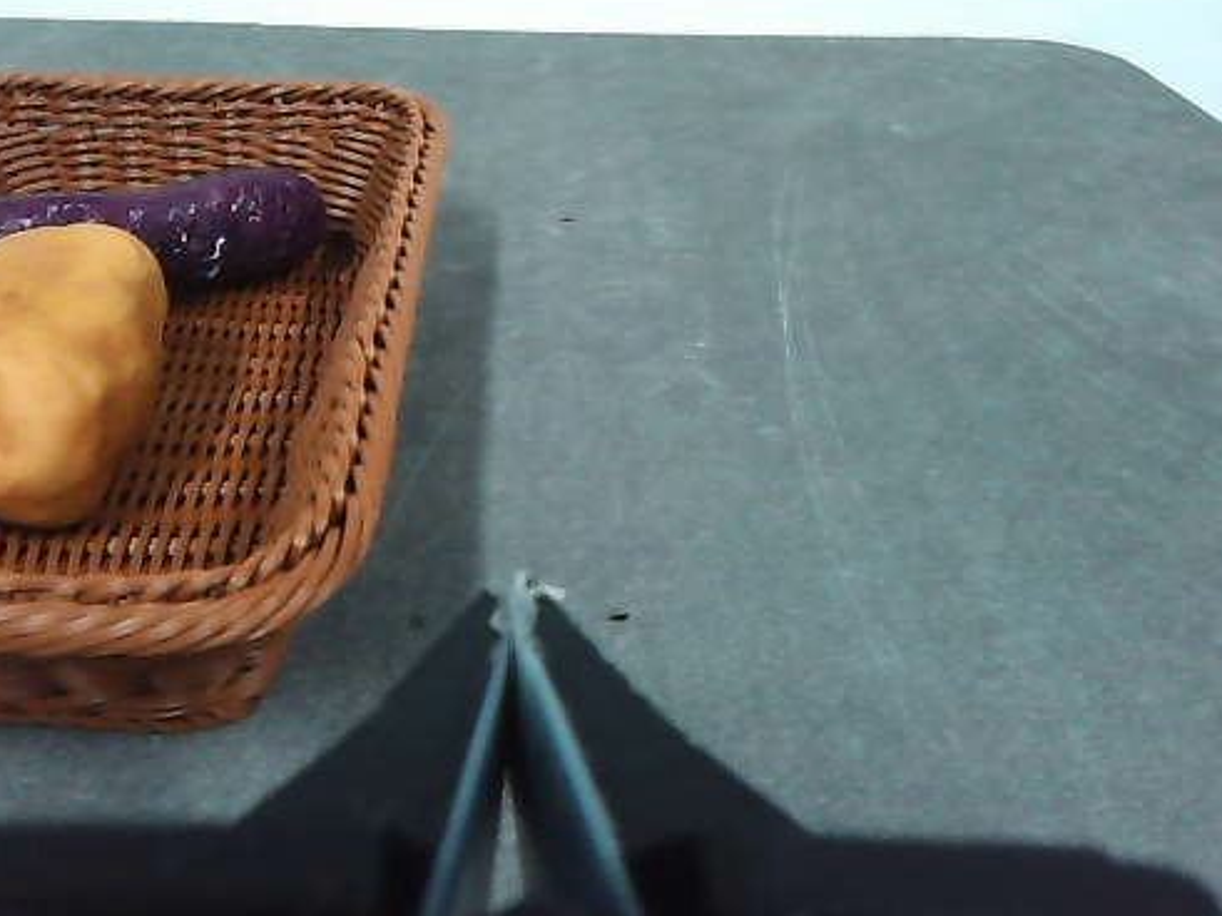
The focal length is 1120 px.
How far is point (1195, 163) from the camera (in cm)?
57.6
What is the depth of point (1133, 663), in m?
0.288
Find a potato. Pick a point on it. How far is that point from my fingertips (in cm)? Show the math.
Where the fingertips would meet: at (534, 666), depth ≈ 12.3 cm
Potato: at (33, 369), depth ≈ 26.8 cm
Forward = object depth − fingertip depth = 26.8 − 12.3 = 14.5 cm
Right of the fingertips ≈ -11.8 cm
Down from the fingertips ≈ -3.6 cm
Distance = √(forward² + right² + down²) = √(14.5² + (-11.8)² + (-3.6)²) = 19.0 cm
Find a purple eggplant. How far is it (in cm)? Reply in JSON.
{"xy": [237, 225], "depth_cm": 37.5}
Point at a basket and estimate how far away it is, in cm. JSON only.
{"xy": [153, 613], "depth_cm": 20.7}
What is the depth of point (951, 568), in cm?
31.6
